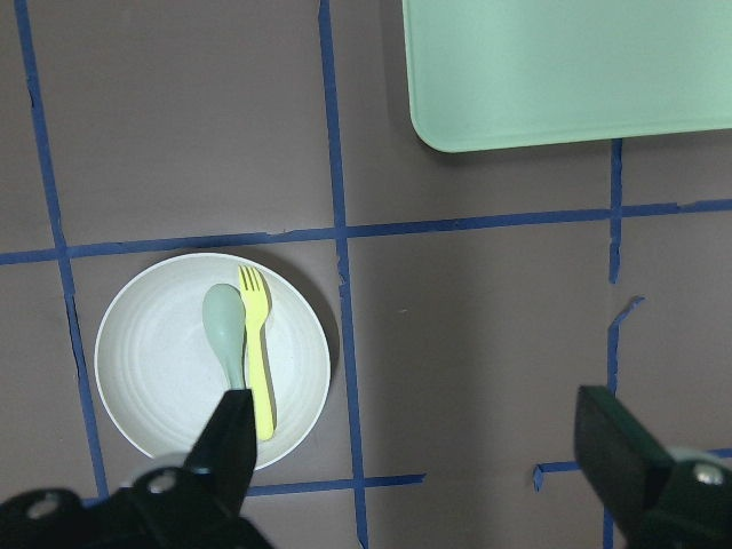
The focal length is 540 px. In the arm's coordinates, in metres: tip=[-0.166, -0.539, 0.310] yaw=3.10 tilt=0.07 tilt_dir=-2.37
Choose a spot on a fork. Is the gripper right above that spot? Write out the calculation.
Fork: at (253, 288)
Going straight down, the gripper lands at: (379, 262)
Gap right in the picture: about -0.107 m
Gap up in the picture: about -0.019 m
Picture right, in the arm's axes = (cos(yaw), sin(yaw)) = (cos(3.10), sin(3.10)) = (-0.999, 0.042)
Picture up, in the arm's axes = (-sin(yaw), cos(yaw)) = (-0.042, -0.999)
Move = gap right * picture right + gap up * picture up = -0.107 * (-0.999, 0.042) + (-0.019) * (-0.042, -0.999) = (0.108, 0.014) m
New position = tip + move = (-0.166, -0.539) + (0.108, 0.014) = (-0.058, -0.525) m
Distance to move = sqrt(0.108^2 + 0.014^2) = 0.109 m
Lined up (within 0.02 m)? 0.109 >= 0.02, so no
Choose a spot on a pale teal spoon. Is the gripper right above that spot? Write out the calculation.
Pale teal spoon: at (222, 300)
Going straight down, the gripper lands at: (379, 262)
Gap right in the picture: about -0.135 m
Gap up in the picture: about -0.030 m
Picture right, in the arm's axes = (cos(yaw), sin(yaw)) = (cos(3.10), sin(3.10)) = (-0.999, 0.042)
Picture up, in the arm's axes = (-sin(yaw), cos(yaw)) = (-0.042, -0.999)
Move = gap right * picture right + gap up * picture up = -0.135 * (-0.999, 0.042) + (-0.030) * (-0.042, -0.999) = (0.136, 0.024) m
New position = tip + move = (-0.166, -0.539) + (0.136, 0.024) = (-0.030, -0.515) m
Distance to move = sqrt(0.136^2 + 0.024^2) = 0.138 m
Lined up (within 0.02 m)? 0.138 >= 0.02, so no
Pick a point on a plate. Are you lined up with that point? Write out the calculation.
Plate: at (161, 380)
Going straight down, the gripper lands at: (379, 262)
Gap right in the picture: about -0.195 m
Gap up in the picture: about -0.104 m
Picture right, in the arm's axes = (cos(yaw), sin(yaw)) = (cos(3.10), sin(3.10)) = (-0.999, 0.042)
Picture up, in the arm's axes = (-sin(yaw), cos(yaw)) = (-0.042, -0.999)
Move = gap right * picture right + gap up * picture up = -0.195 * (-0.999, 0.042) + (-0.104) * (-0.042, -0.999) = (0.199, 0.096) m
New position = tip + move = (-0.166, -0.539) + (0.199, 0.096) = (0.033, -0.443) m
Distance to move = sqrt(0.199^2 + 0.096^2) = 0.221 m
Lined up (within 0.02 m)? 0.221 >= 0.02, so no
